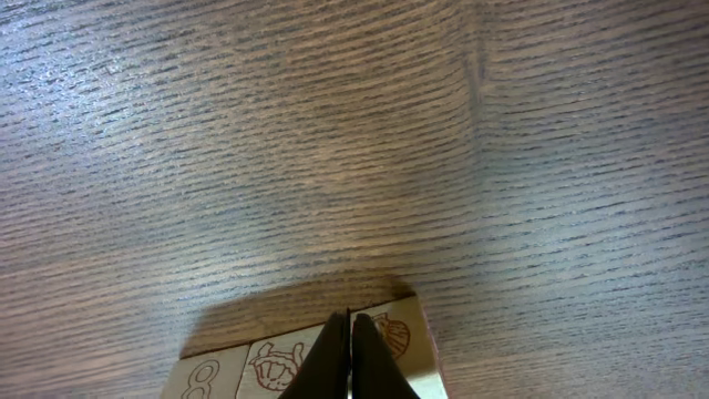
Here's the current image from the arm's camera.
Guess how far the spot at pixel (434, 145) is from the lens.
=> 0.10 metres
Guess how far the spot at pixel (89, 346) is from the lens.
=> 0.13 metres
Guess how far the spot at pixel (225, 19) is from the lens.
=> 0.08 metres
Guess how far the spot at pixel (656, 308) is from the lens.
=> 0.12 metres
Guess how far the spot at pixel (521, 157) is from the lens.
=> 0.10 metres
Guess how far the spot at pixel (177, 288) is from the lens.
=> 0.11 metres
